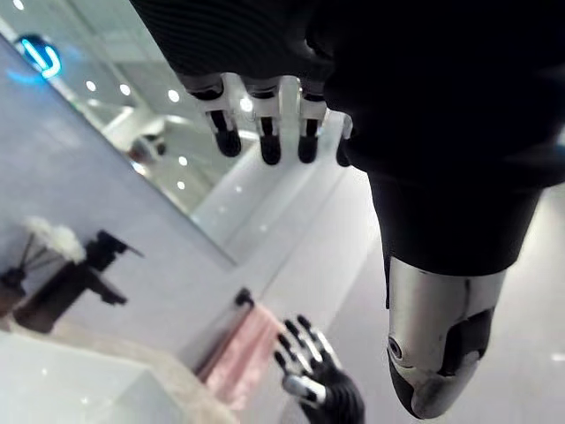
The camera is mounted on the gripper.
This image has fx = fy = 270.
- which farther the surface at (x=202, y=244) or the surface at (x=320, y=235): surface at (x=320, y=235)
- range offset the surface at (x=334, y=308) behind the surface at (x=443, y=316) (millimetres): 1226
- the surface at (x=320, y=235) / the surface at (x=443, y=316) distance (millimetres): 1133
- dist the surface at (x=274, y=298) to the surface at (x=202, y=244) (millimetres): 460
